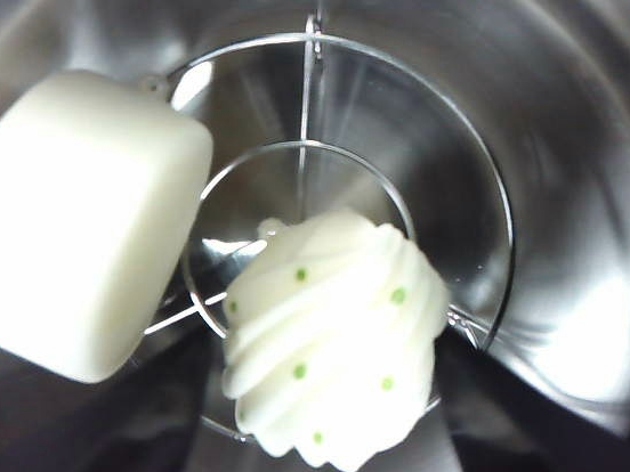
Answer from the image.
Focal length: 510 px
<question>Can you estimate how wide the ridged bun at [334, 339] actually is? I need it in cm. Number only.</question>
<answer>4.5</answer>
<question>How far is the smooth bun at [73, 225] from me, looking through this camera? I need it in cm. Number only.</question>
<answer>8.7</answer>
